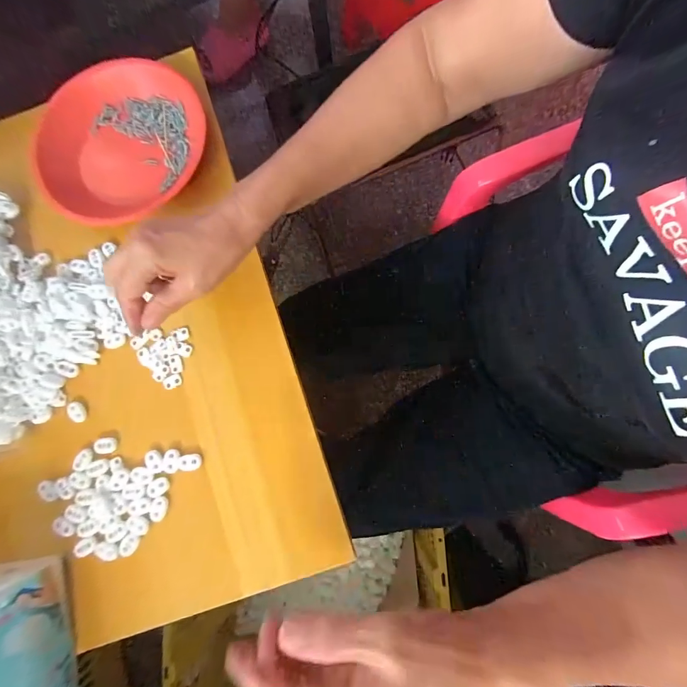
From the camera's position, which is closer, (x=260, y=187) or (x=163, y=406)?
(x=260, y=187)

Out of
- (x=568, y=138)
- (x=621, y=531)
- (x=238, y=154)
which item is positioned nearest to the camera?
(x=621, y=531)

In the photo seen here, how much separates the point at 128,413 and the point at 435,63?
0.423 metres

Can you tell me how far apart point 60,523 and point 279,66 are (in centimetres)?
72.5

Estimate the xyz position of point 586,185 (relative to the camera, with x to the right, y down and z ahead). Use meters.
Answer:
(0.150, -0.097, 0.220)

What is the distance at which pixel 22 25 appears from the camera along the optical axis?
0.500 m

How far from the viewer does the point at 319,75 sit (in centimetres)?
64.1

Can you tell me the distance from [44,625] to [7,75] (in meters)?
0.740

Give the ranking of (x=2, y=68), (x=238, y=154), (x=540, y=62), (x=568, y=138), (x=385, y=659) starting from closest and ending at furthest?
1. (x=385, y=659)
2. (x=540, y=62)
3. (x=568, y=138)
4. (x=2, y=68)
5. (x=238, y=154)

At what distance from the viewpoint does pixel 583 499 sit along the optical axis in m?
0.408

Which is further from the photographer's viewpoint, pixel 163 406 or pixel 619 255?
pixel 163 406

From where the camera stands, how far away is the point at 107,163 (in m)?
0.409

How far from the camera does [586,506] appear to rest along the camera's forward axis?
399 millimetres

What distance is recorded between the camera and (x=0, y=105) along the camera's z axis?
57.2cm

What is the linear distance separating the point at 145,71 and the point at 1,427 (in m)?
0.407

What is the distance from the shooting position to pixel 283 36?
57.1 cm

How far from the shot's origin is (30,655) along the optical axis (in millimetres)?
302

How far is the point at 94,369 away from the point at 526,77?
469 mm

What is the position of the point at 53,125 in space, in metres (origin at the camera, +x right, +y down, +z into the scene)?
(-0.341, -0.256, 0.420)

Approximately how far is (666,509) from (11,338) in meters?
0.673

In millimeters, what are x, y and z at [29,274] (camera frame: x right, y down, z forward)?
(-345, -76, 393)

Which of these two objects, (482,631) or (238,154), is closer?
(482,631)

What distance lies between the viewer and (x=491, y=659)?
0.214 metres
